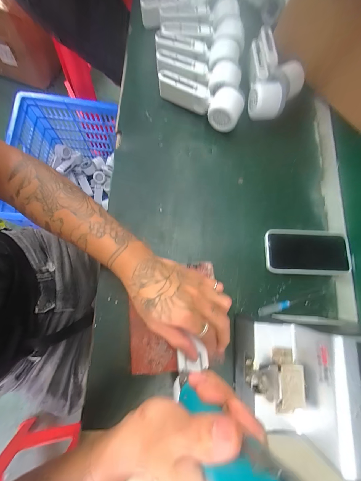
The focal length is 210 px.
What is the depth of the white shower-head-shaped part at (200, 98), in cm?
39.7
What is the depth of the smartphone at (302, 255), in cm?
37.4
